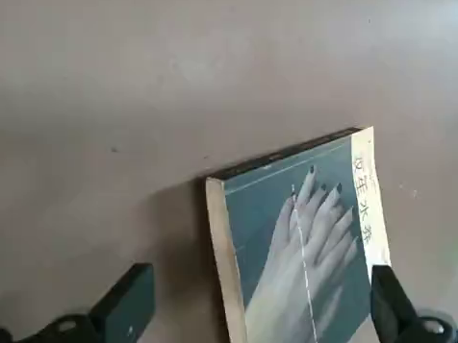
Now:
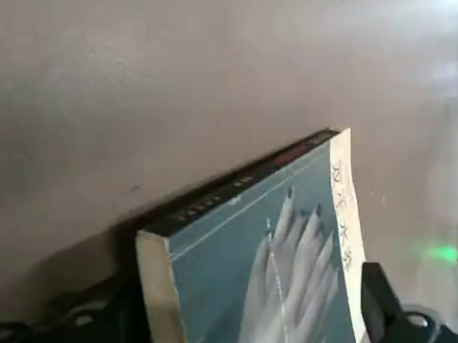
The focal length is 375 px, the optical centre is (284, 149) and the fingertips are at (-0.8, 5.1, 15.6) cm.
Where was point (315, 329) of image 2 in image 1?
[332, 275]
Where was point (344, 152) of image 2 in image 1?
[367, 146]
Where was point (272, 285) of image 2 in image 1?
[295, 231]
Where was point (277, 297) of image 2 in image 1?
[298, 240]
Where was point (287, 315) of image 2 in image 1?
[306, 256]
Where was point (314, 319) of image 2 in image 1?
[331, 268]
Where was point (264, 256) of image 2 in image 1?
[289, 209]
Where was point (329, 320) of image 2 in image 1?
[346, 275]
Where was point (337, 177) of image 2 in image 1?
[358, 165]
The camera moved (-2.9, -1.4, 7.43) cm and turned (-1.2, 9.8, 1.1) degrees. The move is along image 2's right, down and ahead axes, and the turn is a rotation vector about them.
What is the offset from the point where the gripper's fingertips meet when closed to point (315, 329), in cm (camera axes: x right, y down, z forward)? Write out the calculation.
Same point in image 1: (332, 275)
Lens distortion: small
With the camera's turn undone = (332, 275) rotated by (1.2, -9.8, -1.1) degrees = (270, 265)
Shift in y = 265 - 329 = -64 px
Pixels from centre = 265 - 149 = 116 px
Depth = (focal length × move down - pixels from centre × move ahead) / shift = (375 × (-1.4) - 116 × 7.43) / (-64) = (-525 - 861.88) / (-64) = -1386.88 / (-64) = 21.7 cm
Right of the camera = (x - centre x) × depth / focal length = (315 - 284) × 21.7 / 375 = 1.8 cm
Down from the camera = (y - centre y) × depth / focal length = (329 - 149) × 21.7 / 375 = 10.4 cm
Offset = (right, down, depth) - fingertips = (1.8, 10.4, 21.7) - (-0.8, 5.1, 15.6) = (2.6, 5.3, 6.1) cm
If I closed now, would that point be between the fingertips? no
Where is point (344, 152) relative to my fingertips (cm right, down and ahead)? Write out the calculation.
Same point in image 1: (367, 146)
Lens distortion: small
With the camera's turn undone = (367, 146) rotated by (1.2, -9.8, -1.1) degrees = (301, 137)
Shift in x = 301 - 344 = -43 px
Pixels from centre = 301 - 284 = 17 px
Depth = (focal length × move right - pixels from centre × move ahead) / shift = (375 × (-2.9) - 17 × 7.43) / (-43) = (-1087.5 - 126.31) / (-43) = -1213.81 / (-43) = 28.2 cm
Right of the camera = (x - centre x) × depth / focal length = (344 - 284) × 28.2 / 375 = 4.5 cm
Down from the camera = (y - centre y) × depth / focal length = (152 - 149) × 28.2 / 375 = 0.2 cm
Offset = (right, down, depth) - fingertips = (4.5, 0.2, 28.2) - (-0.8, 5.1, 15.6) = (5.3, -4.9, 12.6) cm
If I closed now, would that point be between the fingertips? no
